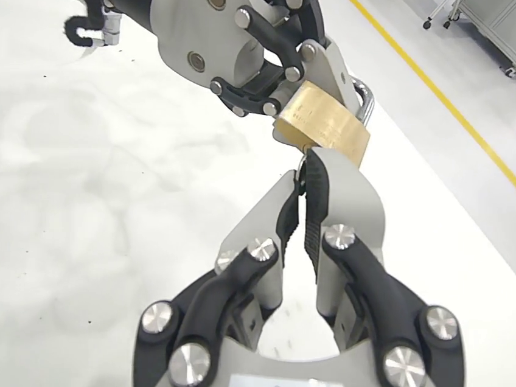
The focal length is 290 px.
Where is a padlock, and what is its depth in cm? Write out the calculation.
Location: (325, 126)
Edge pixels: (286, 105), (364, 152)
Span in pixels = √((364 − 286)² + (152 − 105)²) = 91 px
Physical span ≈ 4.6 cm
Depth = focal length × physical span ÷ span in pixels = 290 × 4.6 ÷ 91 = 14.7 cm
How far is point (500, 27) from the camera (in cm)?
264.9
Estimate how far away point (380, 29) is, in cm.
230.0
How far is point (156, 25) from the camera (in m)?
0.145
